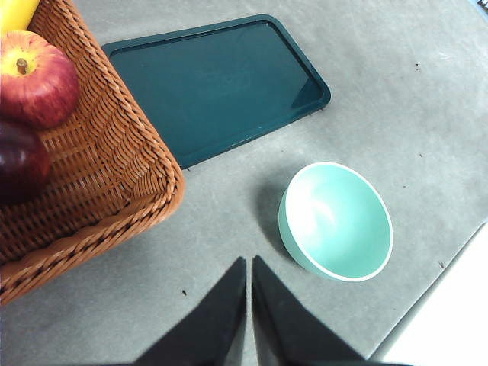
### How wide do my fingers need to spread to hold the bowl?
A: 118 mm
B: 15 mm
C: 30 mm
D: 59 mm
A

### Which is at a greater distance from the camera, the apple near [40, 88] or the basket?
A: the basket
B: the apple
A

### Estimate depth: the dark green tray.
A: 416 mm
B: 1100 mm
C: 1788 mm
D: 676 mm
A

